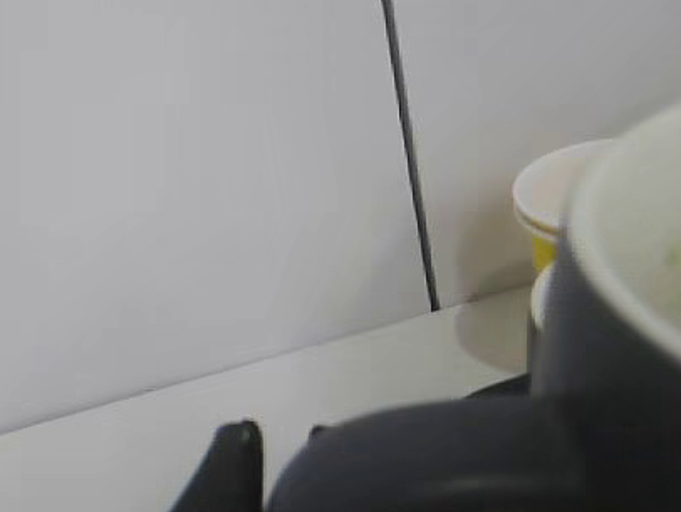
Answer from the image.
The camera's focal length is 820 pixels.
Input: what is distance of the spot at pixel column 644, row 74 to the camera
Answer in a sentence.
Output: The spot at pixel column 644, row 74 appears at a camera distance of 385 millimeters.
Input: what is distance of the spot at pixel column 262, row 257 to the camera
Answer in a sentence.
Output: The spot at pixel column 262, row 257 appears at a camera distance of 376 millimeters.
Input: what is distance of the spot at pixel column 259, row 41 to the camera
Answer in a sentence.
Output: The spot at pixel column 259, row 41 appears at a camera distance of 331 millimeters.
Input: what is distance of the spot at pixel column 178, row 94 to the camera
Answer in a sentence.
Output: The spot at pixel column 178, row 94 appears at a camera distance of 332 millimeters.
Input: what is distance of the spot at pixel column 656, row 27 to the camera
Answer in a sentence.
Output: The spot at pixel column 656, row 27 appears at a camera distance of 377 millimeters.
Input: what is distance of the spot at pixel column 388, row 121 to the camera
Answer in a sentence.
Output: The spot at pixel column 388, row 121 appears at a camera distance of 362 millimeters.
Input: Between the spot at pixel column 344, row 321 and the spot at pixel column 262, row 257, what's the distance? Answer in a sentence.
Output: The real-world distance between the spot at pixel column 344, row 321 and the spot at pixel column 262, row 257 is approximately 55 millimeters.
